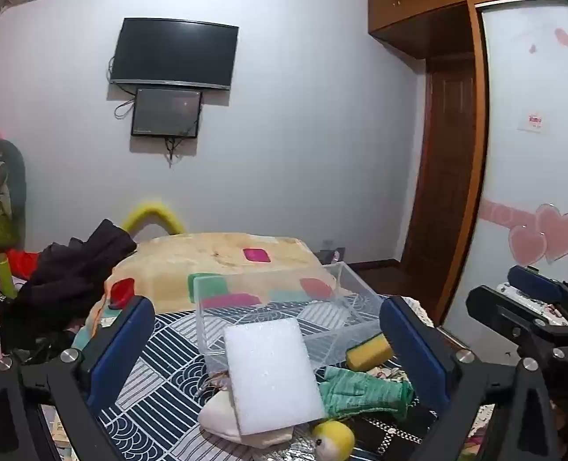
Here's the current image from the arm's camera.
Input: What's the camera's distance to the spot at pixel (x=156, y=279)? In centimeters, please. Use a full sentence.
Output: The spot at pixel (x=156, y=279) lies at roughly 63.9 centimeters from the camera.
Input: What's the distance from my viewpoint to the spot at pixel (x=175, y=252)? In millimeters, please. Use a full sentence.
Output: The z-distance from the camera to the spot at pixel (x=175, y=252) is 780 millimeters.
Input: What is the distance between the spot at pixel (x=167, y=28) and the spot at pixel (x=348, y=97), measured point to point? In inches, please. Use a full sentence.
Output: As the crow flies, the spot at pixel (x=167, y=28) to the spot at pixel (x=348, y=97) is 53.0 inches.
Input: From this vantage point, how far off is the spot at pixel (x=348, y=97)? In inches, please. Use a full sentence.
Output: From the viewpoint of this photo, the spot at pixel (x=348, y=97) is 71.4 inches away.
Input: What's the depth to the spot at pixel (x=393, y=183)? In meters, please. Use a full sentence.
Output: The camera sees the spot at pixel (x=393, y=183) at a depth of 2.225 meters.
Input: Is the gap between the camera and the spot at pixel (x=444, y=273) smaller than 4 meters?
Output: yes
